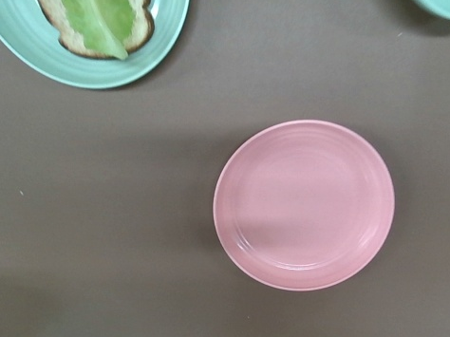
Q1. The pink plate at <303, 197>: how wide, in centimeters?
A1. 19.7 cm

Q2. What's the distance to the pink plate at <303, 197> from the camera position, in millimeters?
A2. 422 mm

